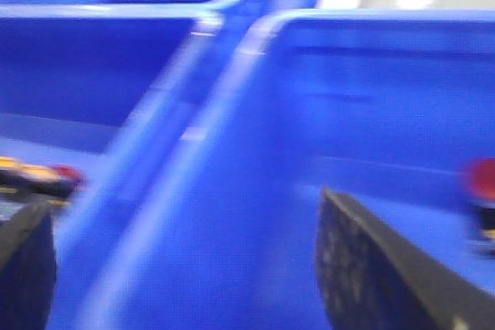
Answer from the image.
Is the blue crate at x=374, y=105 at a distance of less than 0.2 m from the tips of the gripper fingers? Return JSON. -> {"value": false}
